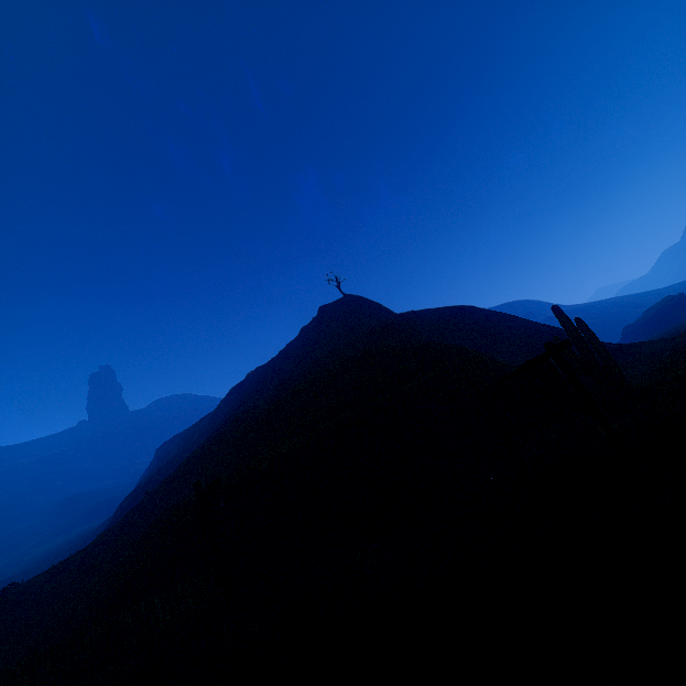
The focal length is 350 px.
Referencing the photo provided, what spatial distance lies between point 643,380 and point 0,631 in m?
32.6

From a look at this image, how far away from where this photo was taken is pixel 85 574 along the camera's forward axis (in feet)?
67.0

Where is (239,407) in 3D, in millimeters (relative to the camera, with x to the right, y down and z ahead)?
(-10781, 6763, 36517)

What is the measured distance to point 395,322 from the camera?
3011cm

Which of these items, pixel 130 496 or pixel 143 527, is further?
pixel 130 496

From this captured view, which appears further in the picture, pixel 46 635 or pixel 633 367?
pixel 633 367

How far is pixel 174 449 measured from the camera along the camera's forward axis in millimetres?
58912

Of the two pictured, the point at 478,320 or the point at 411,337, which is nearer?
the point at 411,337

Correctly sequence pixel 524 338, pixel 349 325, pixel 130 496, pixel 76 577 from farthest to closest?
pixel 130 496
pixel 349 325
pixel 524 338
pixel 76 577

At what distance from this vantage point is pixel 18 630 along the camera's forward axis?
17741 millimetres

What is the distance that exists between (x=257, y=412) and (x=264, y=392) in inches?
427

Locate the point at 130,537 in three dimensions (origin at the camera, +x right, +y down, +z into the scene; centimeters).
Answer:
(-1309, 1199, 2163)

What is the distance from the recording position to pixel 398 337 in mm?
24517

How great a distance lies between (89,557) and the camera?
22456mm

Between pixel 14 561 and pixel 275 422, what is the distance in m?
89.2

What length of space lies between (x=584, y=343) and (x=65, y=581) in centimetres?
3025

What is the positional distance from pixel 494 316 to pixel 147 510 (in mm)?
33088

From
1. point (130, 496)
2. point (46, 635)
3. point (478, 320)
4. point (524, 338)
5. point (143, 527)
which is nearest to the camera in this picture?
point (46, 635)

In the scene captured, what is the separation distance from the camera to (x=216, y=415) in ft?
174

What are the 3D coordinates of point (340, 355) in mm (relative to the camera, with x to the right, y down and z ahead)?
(-190, 899, 25710)

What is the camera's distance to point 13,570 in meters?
64.9

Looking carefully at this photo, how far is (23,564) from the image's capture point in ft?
217

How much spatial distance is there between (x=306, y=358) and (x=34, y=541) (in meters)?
85.7
